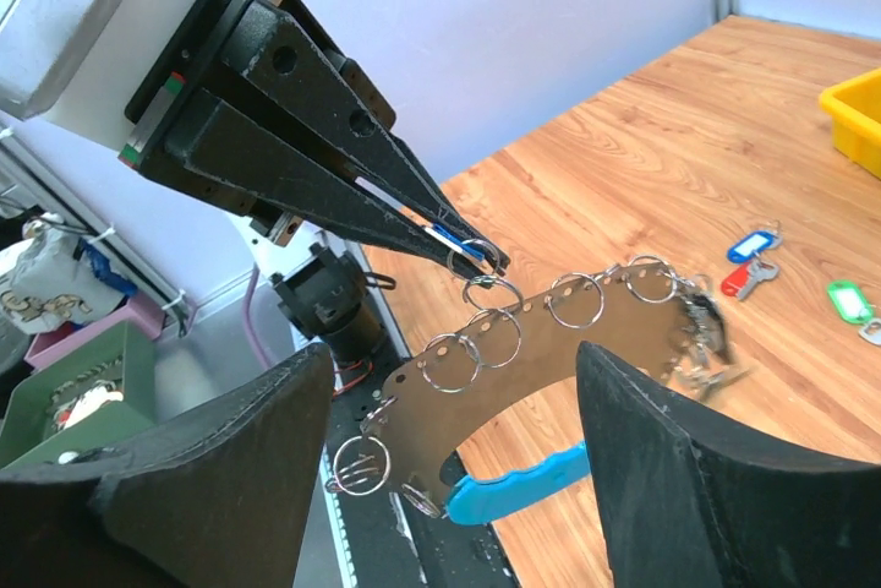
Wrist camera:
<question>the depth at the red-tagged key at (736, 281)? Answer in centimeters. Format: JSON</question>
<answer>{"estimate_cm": 49.2}</answer>
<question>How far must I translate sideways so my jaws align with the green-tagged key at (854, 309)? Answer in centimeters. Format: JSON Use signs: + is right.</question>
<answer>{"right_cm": 33.4}</answer>
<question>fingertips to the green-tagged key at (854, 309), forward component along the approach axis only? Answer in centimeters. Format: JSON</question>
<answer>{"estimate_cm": 18.2}</answer>
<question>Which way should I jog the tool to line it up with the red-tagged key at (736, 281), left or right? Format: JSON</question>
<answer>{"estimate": "right"}</answer>
